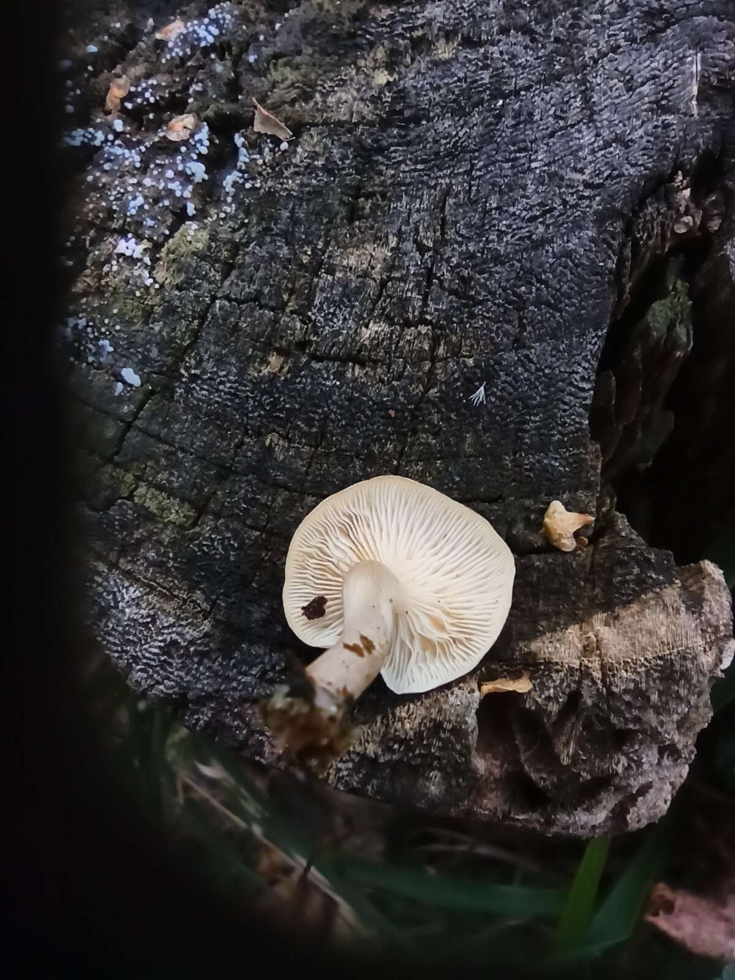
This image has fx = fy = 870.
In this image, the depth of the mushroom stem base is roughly 16.1 centimetres.
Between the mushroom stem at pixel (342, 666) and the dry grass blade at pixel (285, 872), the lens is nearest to the mushroom stem.
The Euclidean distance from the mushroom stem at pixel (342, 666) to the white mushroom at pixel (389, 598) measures 2.3 centimetres.
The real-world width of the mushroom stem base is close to 1.8 centimetres.
